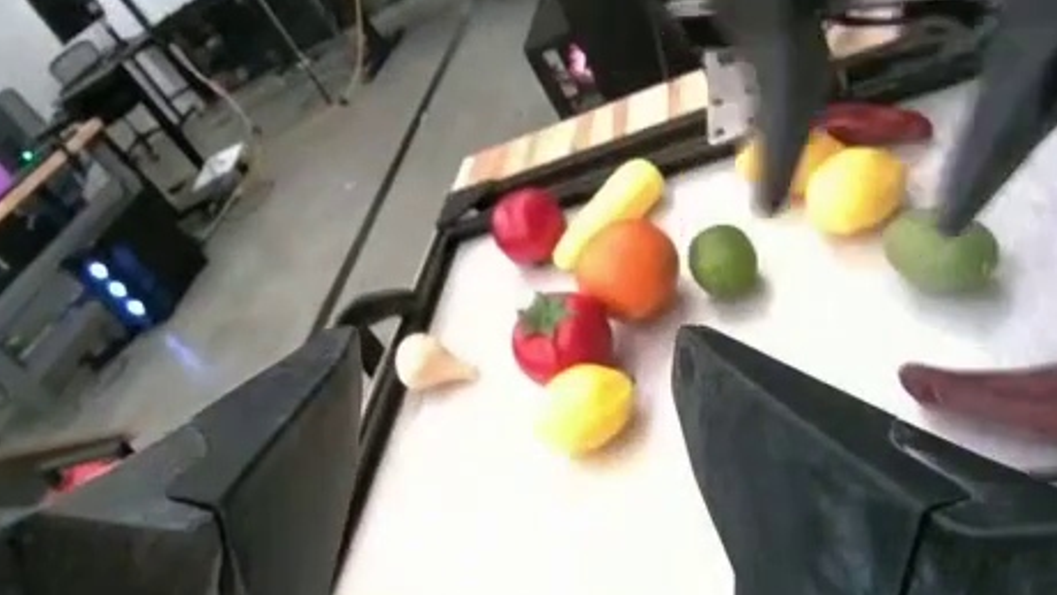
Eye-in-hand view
How wide is the lime at pixel column 720, row 258, for grasping purposes? Round it. -> 4 centimetres
Looking at this photo, what's the depth of the orange fruit at pixel column 628, row 269? Round it. -> 53 centimetres
What distance separates the lime at pixel column 720, row 258 from the camera? Round it. -> 52 centimetres
What depth does the camera see the yellow lemon at pixel column 858, row 184 at? Round it. -> 49 centimetres
Before I do anything, I need to know how wide the tomato at pixel column 561, row 331 is. Round it. -> 7 centimetres
